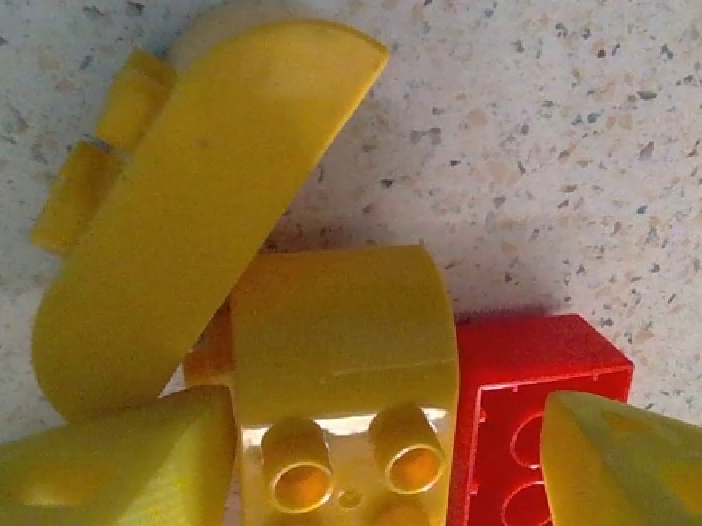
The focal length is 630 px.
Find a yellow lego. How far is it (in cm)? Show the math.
Pixel: (343, 333)
Edge pixels: (236, 418), (454, 409)
Apparent size = sqrt((454 - 236)**2 + (418 - 409)**2) = 218 px
Actual size ~ 3.1 cm
Distance from the camera = focal length * actual size / apparent size = 630 * 3.1 / 218 = 9.0 cm
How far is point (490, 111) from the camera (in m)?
0.115
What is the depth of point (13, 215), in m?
0.099
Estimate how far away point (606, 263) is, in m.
0.134
